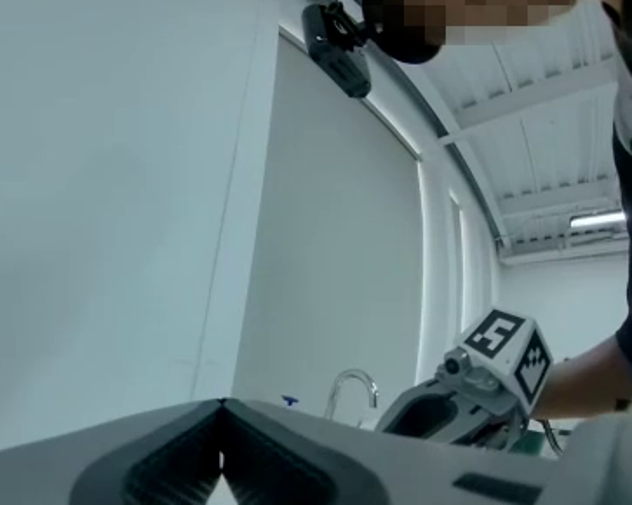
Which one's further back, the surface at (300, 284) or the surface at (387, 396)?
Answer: the surface at (387, 396)
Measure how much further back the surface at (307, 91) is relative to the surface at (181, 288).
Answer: around 67.3 cm
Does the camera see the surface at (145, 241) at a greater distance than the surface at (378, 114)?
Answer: no
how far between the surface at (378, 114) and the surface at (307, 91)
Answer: around 64.4 cm
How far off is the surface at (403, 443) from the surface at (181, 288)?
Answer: around 48.1 cm
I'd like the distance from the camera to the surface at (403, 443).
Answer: around 7.1 cm
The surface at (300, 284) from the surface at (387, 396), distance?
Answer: around 87.2 cm
